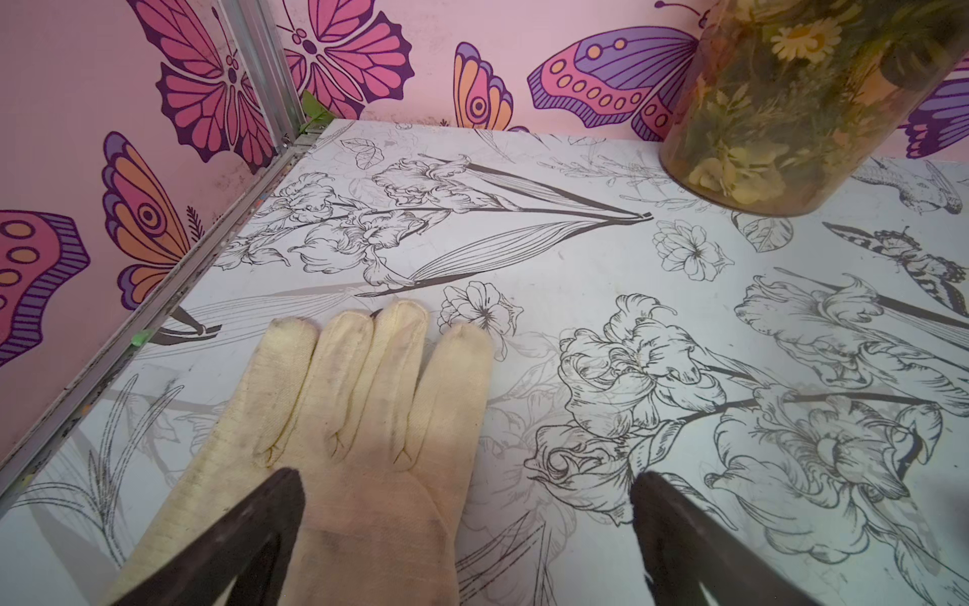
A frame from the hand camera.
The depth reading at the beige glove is 7 inches.
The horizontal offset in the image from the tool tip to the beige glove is 3 inches to the left.
